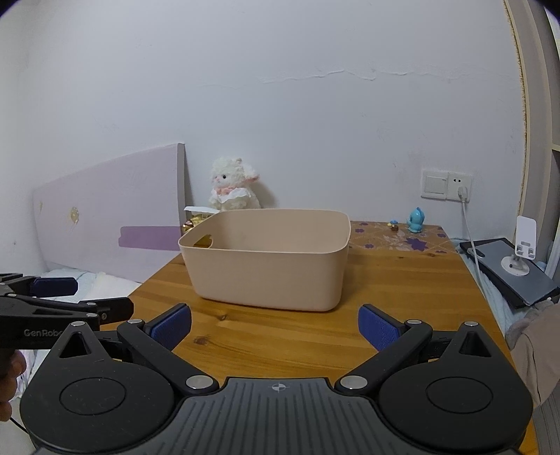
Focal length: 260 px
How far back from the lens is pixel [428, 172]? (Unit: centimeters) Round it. approx. 68 cm
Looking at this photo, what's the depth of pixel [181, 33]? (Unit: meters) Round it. approx. 0.67 m
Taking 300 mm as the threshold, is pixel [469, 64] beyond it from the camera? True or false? true
